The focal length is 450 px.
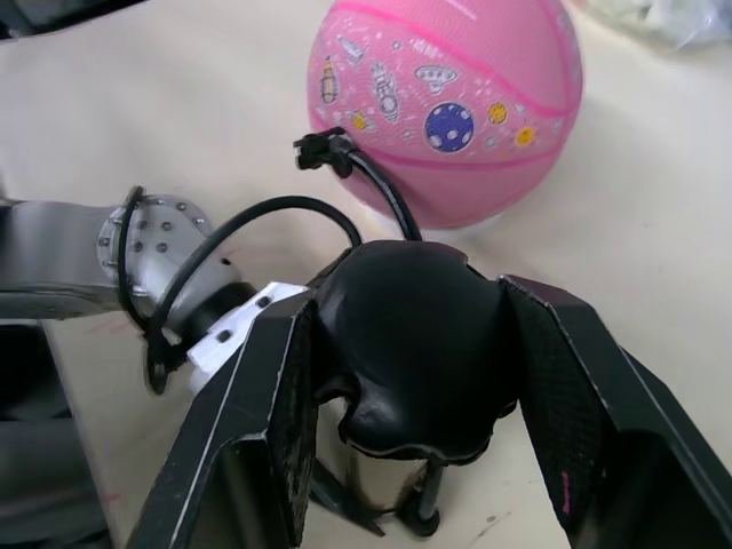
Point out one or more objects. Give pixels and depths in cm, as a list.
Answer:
- black T-handle (412,343): 7.9 cm

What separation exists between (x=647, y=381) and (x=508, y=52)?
22.5 cm

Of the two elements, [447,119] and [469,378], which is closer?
[469,378]

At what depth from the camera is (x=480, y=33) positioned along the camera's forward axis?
9.25 inches

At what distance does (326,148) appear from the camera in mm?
258

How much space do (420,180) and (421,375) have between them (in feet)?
0.69

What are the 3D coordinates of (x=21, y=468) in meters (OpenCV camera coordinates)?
(-0.298, 0.169, 0.379)

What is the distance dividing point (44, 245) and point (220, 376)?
0.24 meters

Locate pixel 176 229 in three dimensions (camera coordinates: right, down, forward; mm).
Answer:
(-106, -24, 246)

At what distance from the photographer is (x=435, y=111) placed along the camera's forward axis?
0.25 meters

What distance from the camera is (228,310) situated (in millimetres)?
236

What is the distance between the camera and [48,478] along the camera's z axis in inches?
15.35

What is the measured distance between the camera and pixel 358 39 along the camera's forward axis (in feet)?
0.84

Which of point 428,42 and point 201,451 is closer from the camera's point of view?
point 201,451

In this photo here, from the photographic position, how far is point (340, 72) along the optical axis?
0.27 metres

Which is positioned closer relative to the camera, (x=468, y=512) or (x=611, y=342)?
(x=611, y=342)

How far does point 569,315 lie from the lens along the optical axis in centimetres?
7.1

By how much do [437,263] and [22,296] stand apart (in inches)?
9.89
